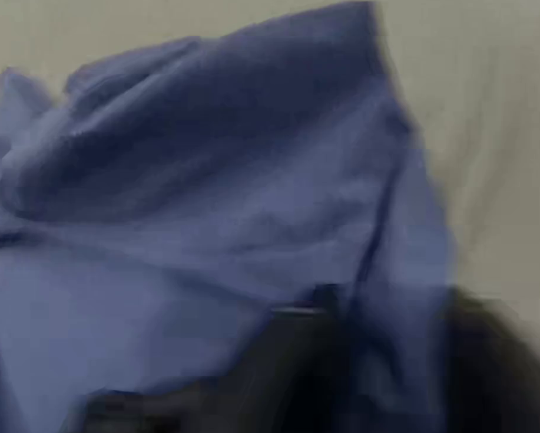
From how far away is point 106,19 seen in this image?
0.225 metres

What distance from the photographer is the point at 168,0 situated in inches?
8.47

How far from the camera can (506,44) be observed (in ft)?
0.447

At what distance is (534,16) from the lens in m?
0.140

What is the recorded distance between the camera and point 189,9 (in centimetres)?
20.2

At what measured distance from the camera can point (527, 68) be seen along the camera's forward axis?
12.8cm

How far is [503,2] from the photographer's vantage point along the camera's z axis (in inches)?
5.91
